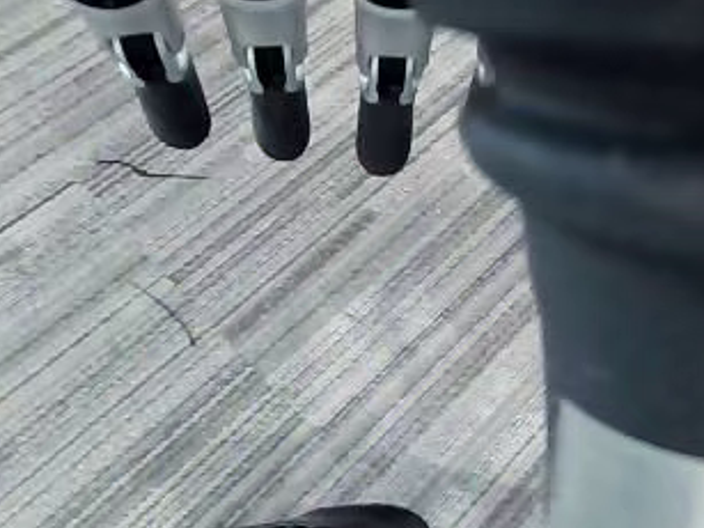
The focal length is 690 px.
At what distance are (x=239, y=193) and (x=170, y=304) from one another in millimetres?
118

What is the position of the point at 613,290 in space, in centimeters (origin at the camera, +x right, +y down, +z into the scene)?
(2.5, 0.3, 6.4)

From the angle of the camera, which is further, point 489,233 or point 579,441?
point 489,233

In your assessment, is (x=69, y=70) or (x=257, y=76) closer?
(x=257, y=76)

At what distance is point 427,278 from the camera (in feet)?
2.053

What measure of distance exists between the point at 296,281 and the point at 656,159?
0.563 metres

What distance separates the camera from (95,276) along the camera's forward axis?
1.954 feet

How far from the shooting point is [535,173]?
6.2 centimetres

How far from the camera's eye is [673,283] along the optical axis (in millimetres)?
60

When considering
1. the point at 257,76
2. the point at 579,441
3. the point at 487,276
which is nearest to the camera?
the point at 579,441

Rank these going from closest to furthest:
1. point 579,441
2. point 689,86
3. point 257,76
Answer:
point 689,86
point 579,441
point 257,76

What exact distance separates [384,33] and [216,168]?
503mm

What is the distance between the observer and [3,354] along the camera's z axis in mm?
566

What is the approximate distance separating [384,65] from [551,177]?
0.355 feet

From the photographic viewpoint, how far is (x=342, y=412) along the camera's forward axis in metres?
0.578

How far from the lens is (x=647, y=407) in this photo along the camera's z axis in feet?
0.243

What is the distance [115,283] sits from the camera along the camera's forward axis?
0.596 m

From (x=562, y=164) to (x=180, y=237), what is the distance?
22.91 inches

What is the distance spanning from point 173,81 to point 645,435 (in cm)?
13.3

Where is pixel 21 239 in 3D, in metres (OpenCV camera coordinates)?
(-0.278, -0.020, 0.599)

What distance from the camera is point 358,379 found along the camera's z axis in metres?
0.589

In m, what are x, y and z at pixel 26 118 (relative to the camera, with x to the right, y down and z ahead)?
(-0.291, -0.130, 0.637)
